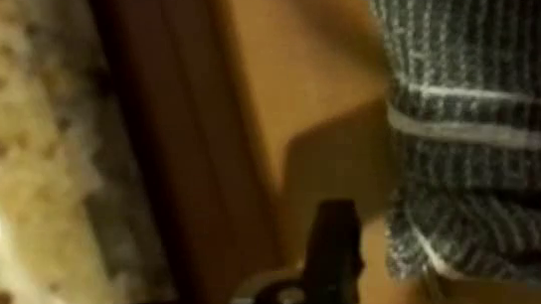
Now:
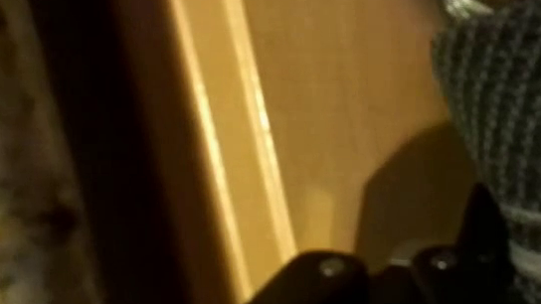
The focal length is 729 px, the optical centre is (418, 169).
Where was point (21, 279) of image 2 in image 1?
[77, 123]
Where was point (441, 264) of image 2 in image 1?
moved
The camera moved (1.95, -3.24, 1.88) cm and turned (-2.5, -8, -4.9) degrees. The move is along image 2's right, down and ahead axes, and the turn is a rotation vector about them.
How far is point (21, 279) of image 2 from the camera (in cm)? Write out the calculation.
In image 1: (77, 123)
Lens distortion: small
Without the rotation = (77, 123) rotated by (2.5, 8, 4.9) degrees = (199, 71)
Disparity in y = 71 - 279 = -208 px
Pixels from centre = 71 - 169 = -98 px
Depth = (focal length * move down - pixels from centre * move ahead) / disparity = (729 * (-3.24) - (-98) * 1.88) / (-208) = (-2361.96 - (-184.24)) / (-208) = -2177.72 / (-208) = 10.5 cm
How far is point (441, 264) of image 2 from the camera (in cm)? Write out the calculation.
In image 1: it moved, so can't triangulate
Depth ≈ 12.6 cm
